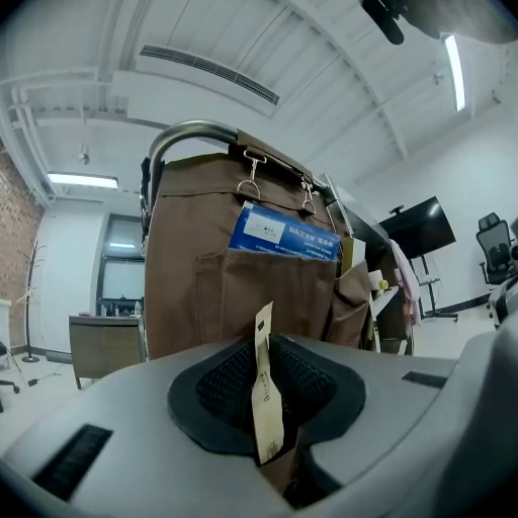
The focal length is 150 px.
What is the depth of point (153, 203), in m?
0.176
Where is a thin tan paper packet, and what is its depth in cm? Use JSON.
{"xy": [264, 323], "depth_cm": 10.8}
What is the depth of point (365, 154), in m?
2.367
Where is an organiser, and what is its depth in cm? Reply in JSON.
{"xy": [194, 293], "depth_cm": 12.5}
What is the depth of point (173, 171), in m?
0.162
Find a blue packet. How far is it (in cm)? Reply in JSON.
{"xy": [284, 234], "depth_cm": 12.9}
